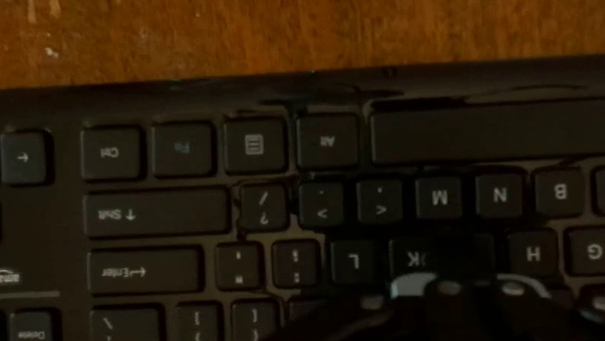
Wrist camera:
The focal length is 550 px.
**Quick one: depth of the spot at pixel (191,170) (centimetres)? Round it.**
about 18 cm

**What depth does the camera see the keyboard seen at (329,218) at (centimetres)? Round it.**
about 18 cm

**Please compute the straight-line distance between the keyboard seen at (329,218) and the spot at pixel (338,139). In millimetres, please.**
about 25 mm

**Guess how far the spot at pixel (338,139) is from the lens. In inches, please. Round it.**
about 7 in

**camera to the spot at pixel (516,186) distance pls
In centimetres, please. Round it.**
about 17 cm

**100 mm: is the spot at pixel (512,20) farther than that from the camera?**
yes

